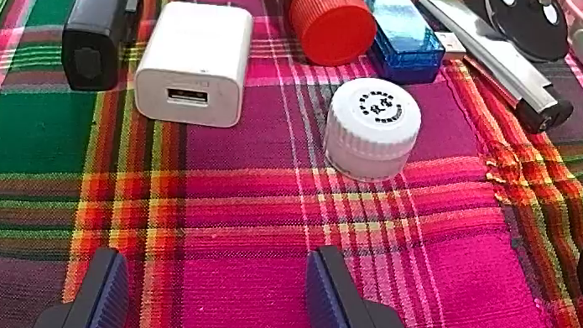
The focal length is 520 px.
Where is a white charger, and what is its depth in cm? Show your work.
Position in the image: (192, 61)
Edges: (142, 57), (246, 70)
Span in the image = sqrt((246 - 142)^2 + (70 - 57)^2) = 105 px
Actual span: about 3.1 cm
Distance = focal length * actual span / span in the image = 520 * 3.1 / 105 = 15.4 cm
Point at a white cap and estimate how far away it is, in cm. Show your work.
Position in the image: (371, 115)
Edges: (326, 116), (415, 143)
Span in the image = sqrt((415 - 326)^2 + (143 - 116)^2) = 93 px
Actual span: about 2.6 cm
Distance = focal length * actual span / span in the image = 520 * 2.6 / 93 = 14.5 cm
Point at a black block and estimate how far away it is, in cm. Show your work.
Position in the image: (101, 11)
Edges: (70, 10), (127, 27)
Span in the image = sqrt((127 - 70)^2 + (27 - 10)^2) = 59 px
Actual span: about 2.0 cm
Distance = focal length * actual span / span in the image = 520 * 2.0 / 59 = 17.6 cm
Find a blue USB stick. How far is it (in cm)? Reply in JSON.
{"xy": [401, 38], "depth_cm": 17.1}
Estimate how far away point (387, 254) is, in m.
0.13
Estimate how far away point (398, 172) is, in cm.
14.6
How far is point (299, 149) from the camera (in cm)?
15.4
